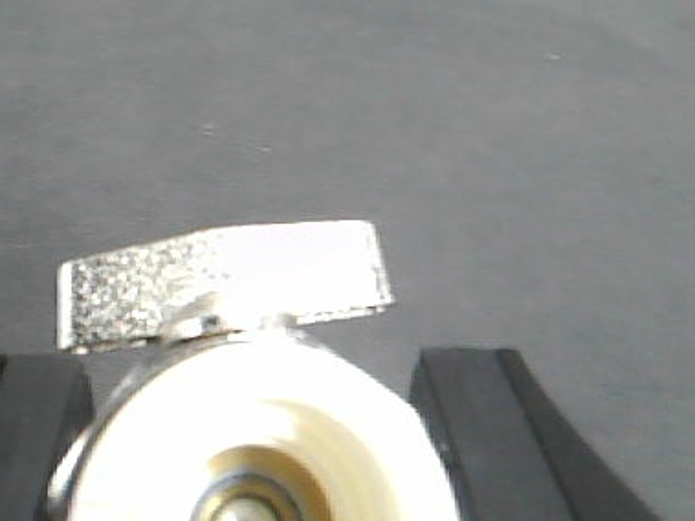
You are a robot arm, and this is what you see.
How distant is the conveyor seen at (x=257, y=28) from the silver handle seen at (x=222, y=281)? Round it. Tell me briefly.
Around 19 inches, point to point.
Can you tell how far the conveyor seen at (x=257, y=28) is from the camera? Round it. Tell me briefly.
23 inches.
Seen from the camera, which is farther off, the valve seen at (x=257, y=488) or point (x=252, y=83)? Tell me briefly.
Point (x=252, y=83) is more distant.
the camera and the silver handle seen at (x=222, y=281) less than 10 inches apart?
yes
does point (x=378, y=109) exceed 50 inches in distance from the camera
no
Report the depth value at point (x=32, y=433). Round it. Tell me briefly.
I'd estimate 4 inches.
